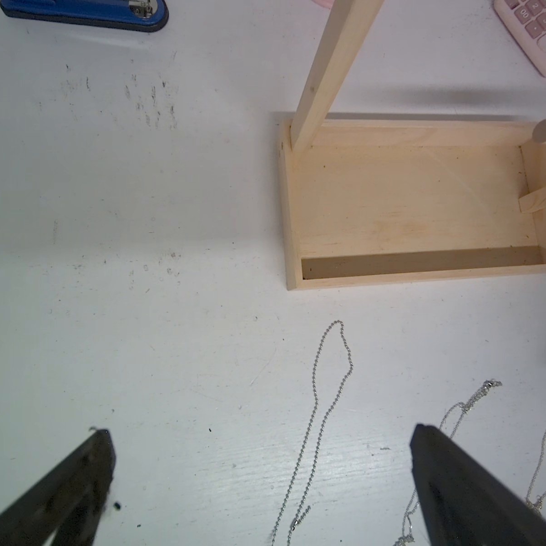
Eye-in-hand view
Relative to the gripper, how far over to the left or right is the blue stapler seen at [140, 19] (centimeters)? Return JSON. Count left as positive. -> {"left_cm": 12.8}
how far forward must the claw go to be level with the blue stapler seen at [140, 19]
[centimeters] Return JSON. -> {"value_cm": 32.2}
